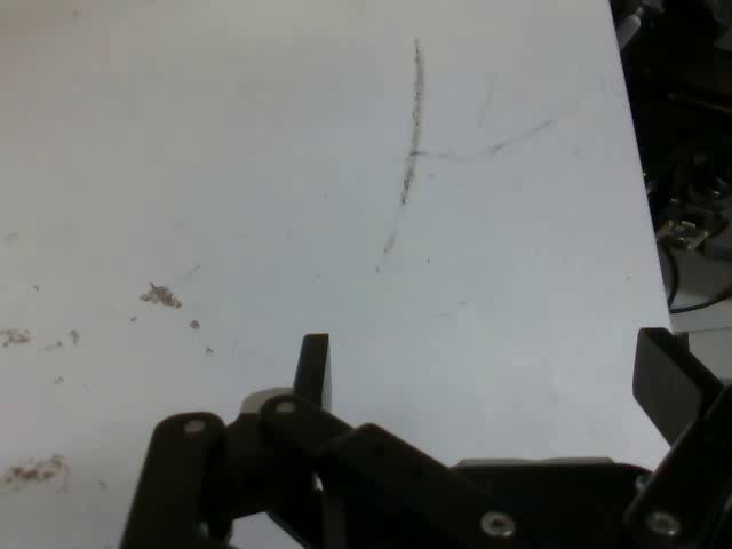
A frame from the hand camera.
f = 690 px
Could you check which is nearer to the camera, the spot at column 436, row 511 or the spot at column 95, row 240?
(A) the spot at column 95, row 240
(B) the spot at column 436, row 511
-> B
Please report the distance between the lens and the spot at column 563, row 49.
(A) 18.3 cm
(B) 27.3 cm
(C) 40.6 cm
(D) 60.5 cm
-> C
How far does the camera sit from the spot at column 42, row 420?
(A) 16.1 cm
(B) 151.3 cm
(C) 71.7 cm
(D) 34.0 cm
-> D
How far away from the viewer does the spot at column 366, row 291 sit?
(A) 59.1 cm
(B) 36.5 cm
-> B
What distance is the spot at column 348, row 251 from the camera at?
(A) 59.4 cm
(B) 23.0 cm
(C) 14.3 cm
(D) 36.9 cm
-> D
How far off is the spot at column 302, row 149 from whoever took this picture?
(A) 38.2 cm
(B) 274.9 cm
(C) 142.4 cm
(D) 73.7 cm
-> A
